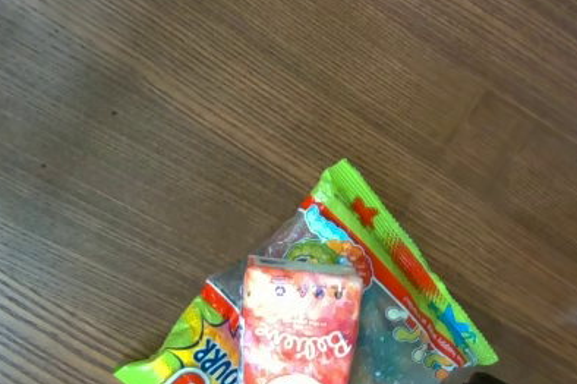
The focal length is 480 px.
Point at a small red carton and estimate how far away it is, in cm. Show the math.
Pixel: (300, 336)
Edges: (242, 334), (355, 347)
Size in pixels = √((355 - 242)² + (347 - 334)²) = 114 px
True size ≈ 5.1 cm
Distance from the camera = focal length · true size / size in pixels = 480 · 5.1 / 114 = 21.5 cm
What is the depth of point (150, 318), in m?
0.264
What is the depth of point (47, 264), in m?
0.255
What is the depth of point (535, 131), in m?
0.264
